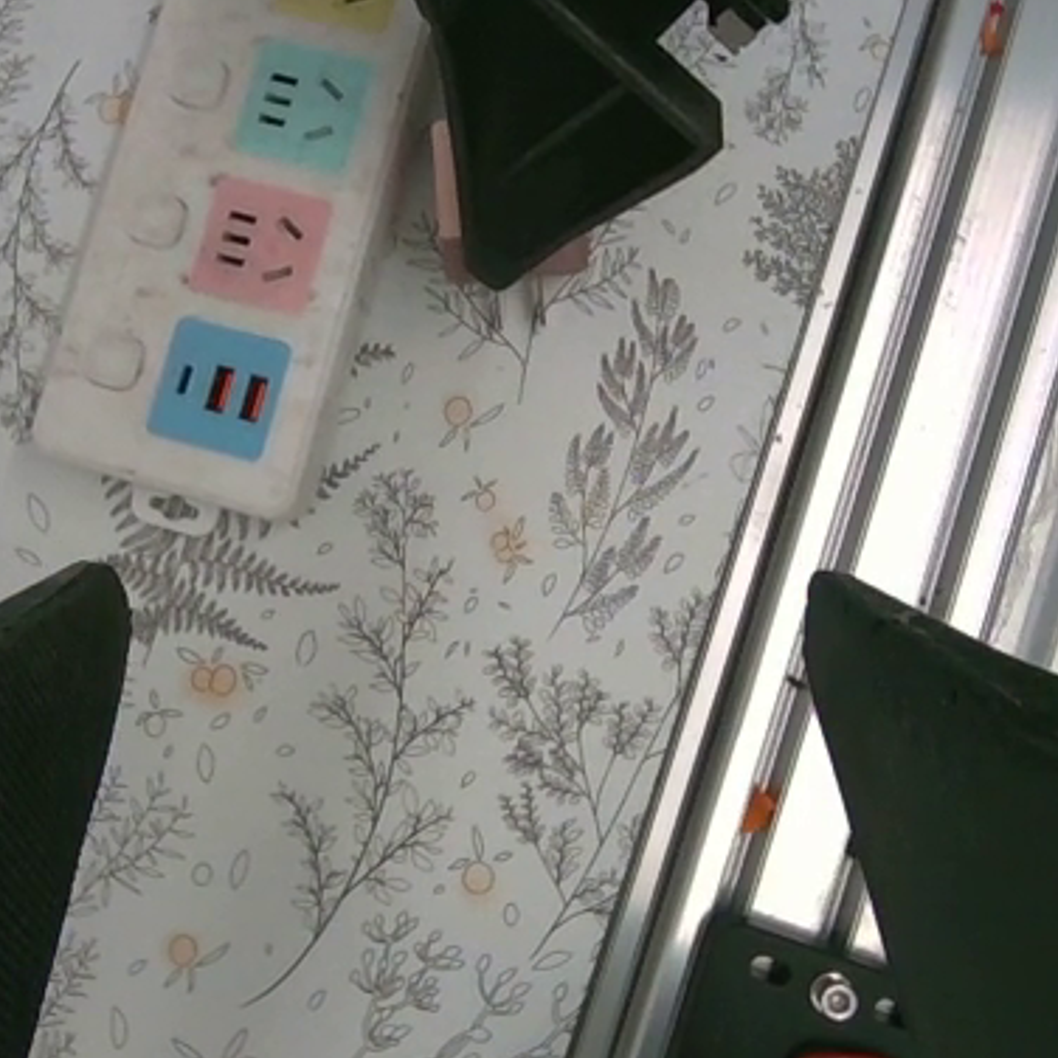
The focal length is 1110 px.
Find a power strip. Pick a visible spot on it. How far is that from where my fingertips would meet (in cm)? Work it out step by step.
Where the fingertips would meet: pixel (460, 591), depth ~ 14.9 cm
Power strip: pixel (240, 170), depth ~ 31.1 cm
Forward = object depth - fingertip depth = 31.1 - 14.9 = 16.2 cm
Right of the fingertips ~ -6.1 cm
Down from the fingertips ~ -9.8 cm
Total distance = sqrt(forward**2 + right**2 + down**2) = sqrt(16.2**2 + (-6.1)**2 + (-9.8)**2) = 19.9 cm
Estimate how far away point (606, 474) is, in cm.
32.7
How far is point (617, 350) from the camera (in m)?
0.330
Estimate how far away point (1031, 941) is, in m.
0.087
